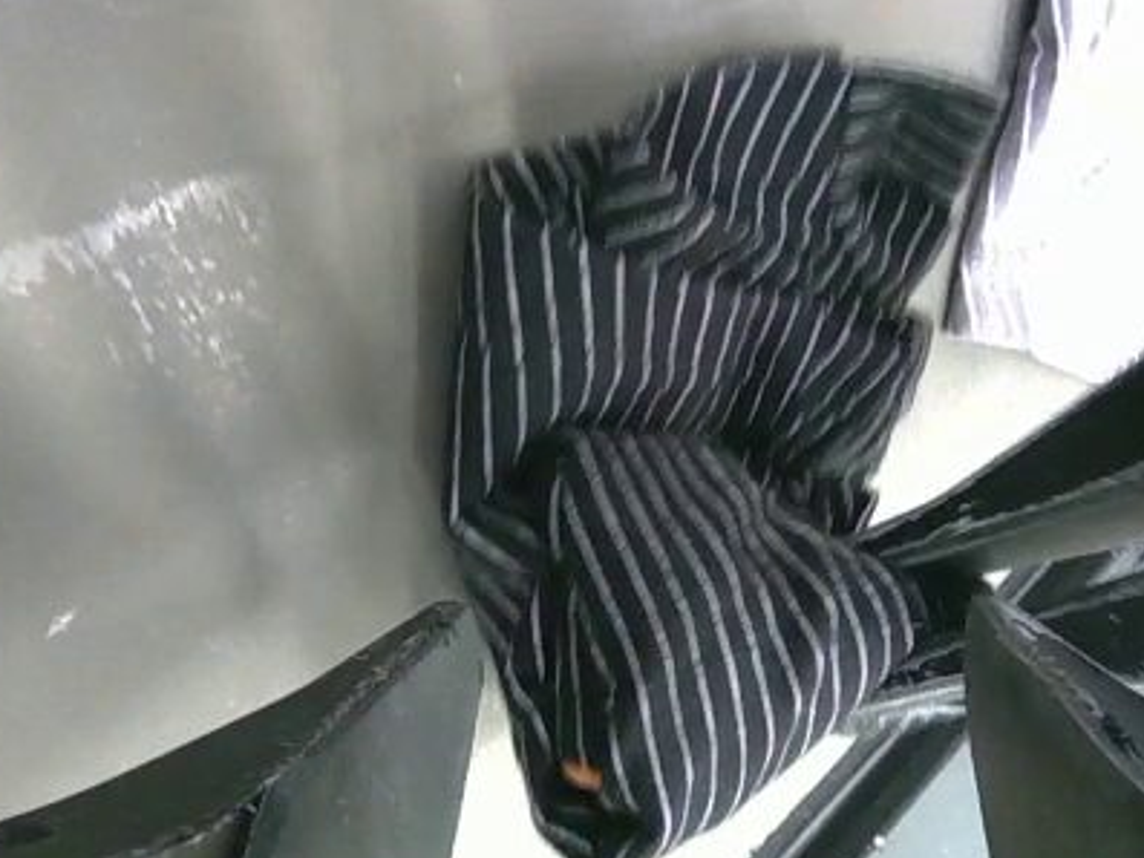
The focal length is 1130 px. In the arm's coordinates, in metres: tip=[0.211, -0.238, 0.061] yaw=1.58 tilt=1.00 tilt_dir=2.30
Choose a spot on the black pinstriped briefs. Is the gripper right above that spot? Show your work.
Black pinstriped briefs: pixel (681, 513)
Where the gripper would land: (642, 602)
Error right in the image: about 0.013 m
Error up in the image: about 0.009 m
Image right, in the arm's axes = (cos(yaw), sin(yaw)) = (cos(1.58), sin(1.58)) = (-0.009, 1.000)
Image up, in the arm's axes = (-sin(yaw), cos(yaw)) = (-1.000, -0.009)
Move = error right * image right + error up * image up = 0.013 * (-0.009, 1.000) + 0.009 * (-1.000, -0.009) = (-0.009, 0.013) m
New position = tip + move = (0.211, -0.238) + (-0.009, 0.013) = (0.202, -0.225) m
Distance to move = sqrt((-0.009)^2 + 0.013^2) = 0.016 m
Lined up (within 0.02 m)? 0.016 < 0.02, so yes
